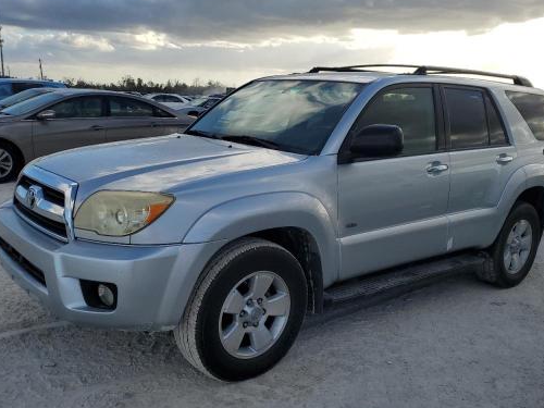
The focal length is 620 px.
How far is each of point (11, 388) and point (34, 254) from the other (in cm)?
73

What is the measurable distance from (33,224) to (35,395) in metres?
0.95

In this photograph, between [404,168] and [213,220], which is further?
[404,168]

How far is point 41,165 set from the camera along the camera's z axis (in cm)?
372

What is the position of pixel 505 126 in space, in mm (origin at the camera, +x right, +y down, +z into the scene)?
(1906, -631, 4998)

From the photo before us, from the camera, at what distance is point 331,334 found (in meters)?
4.12

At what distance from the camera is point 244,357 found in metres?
3.38

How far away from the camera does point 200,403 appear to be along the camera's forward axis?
3.21 m

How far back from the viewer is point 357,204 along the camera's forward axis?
380 centimetres

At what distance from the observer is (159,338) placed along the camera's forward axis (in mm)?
3956

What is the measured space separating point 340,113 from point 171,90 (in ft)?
164

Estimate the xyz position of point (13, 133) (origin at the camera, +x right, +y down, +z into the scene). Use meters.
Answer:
(-3.78, -1.03, 9.19)

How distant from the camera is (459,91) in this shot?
15.5ft

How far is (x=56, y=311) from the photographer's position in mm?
3155

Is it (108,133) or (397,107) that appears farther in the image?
(108,133)

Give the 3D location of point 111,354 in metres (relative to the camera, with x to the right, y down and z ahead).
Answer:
(-0.97, 0.91, 3.74)

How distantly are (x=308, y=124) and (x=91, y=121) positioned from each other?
666 centimetres

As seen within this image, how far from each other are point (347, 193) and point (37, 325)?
2224 mm

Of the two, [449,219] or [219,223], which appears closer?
[219,223]

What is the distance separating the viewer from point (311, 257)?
3630 millimetres

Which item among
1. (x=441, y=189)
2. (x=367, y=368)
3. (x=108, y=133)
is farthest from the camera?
(x=108, y=133)

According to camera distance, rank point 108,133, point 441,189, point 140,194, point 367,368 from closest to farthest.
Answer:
point 140,194
point 367,368
point 441,189
point 108,133

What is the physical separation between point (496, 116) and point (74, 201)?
342cm
